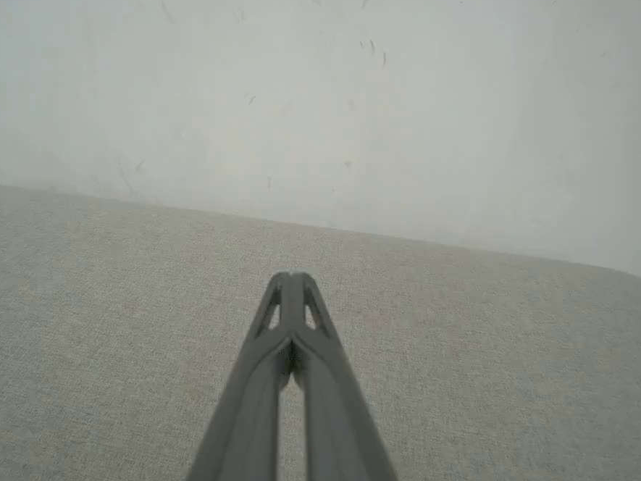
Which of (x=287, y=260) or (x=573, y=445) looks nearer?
(x=573, y=445)

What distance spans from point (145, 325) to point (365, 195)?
0.409 meters

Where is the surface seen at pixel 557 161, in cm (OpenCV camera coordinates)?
(34.6, -11.5, 53.8)

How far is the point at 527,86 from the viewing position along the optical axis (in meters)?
0.483

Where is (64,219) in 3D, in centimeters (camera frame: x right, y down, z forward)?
(-31.1, -2.6, 40.8)

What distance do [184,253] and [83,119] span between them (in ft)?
1.239

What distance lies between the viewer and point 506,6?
0.434 metres

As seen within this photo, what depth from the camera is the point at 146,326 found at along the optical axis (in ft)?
0.908

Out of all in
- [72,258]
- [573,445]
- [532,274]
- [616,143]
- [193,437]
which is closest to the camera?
[193,437]

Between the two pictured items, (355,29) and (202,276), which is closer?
(202,276)

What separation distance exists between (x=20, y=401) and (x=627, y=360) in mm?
485

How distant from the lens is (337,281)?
36.4 centimetres

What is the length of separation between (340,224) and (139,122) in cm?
37.2

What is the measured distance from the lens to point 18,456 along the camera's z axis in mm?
190

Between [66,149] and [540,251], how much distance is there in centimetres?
84.0

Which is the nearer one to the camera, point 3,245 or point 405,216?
point 3,245

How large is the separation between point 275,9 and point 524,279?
45.2 cm

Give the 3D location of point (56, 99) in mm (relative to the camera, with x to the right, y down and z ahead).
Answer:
(-430, -230, 540)

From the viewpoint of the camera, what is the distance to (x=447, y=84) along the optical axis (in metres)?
0.489

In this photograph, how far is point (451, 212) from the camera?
60.0 centimetres

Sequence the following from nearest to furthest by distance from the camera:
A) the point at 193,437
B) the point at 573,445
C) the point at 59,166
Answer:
the point at 193,437 < the point at 573,445 < the point at 59,166

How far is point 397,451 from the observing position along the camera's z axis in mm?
226

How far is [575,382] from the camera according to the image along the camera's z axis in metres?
0.298
